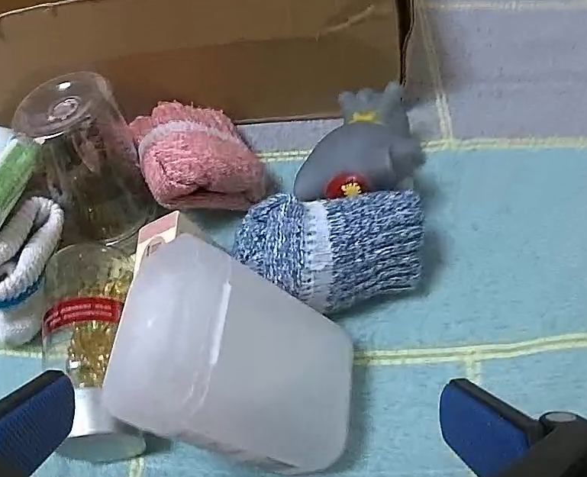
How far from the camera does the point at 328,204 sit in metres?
0.23

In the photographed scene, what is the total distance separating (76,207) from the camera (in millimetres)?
268

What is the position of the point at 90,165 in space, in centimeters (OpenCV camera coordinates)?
(-9.7, -3.5, 25.9)

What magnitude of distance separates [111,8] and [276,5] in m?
0.09

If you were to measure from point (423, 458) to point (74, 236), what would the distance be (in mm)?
195

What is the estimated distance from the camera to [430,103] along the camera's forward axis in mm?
336

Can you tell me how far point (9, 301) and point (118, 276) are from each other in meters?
0.05

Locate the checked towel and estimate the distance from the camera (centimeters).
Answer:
(544, 243), 26.7 centimeters

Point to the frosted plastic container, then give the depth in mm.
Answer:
(228, 353), 174 mm

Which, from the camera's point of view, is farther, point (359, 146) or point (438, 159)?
point (438, 159)

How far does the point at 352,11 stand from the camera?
0.27 meters

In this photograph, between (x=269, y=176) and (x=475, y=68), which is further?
(x=475, y=68)

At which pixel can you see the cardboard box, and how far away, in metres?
(204, 30), 0.282 metres

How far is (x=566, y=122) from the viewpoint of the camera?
314 millimetres

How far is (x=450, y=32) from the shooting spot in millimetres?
378

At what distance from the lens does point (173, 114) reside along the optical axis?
0.29 metres

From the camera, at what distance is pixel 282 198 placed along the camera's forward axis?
232mm

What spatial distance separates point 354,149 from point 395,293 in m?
0.07

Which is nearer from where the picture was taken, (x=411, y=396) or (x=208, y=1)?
(x=411, y=396)

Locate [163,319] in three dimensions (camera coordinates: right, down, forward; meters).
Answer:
(-0.042, 0.027, 0.182)
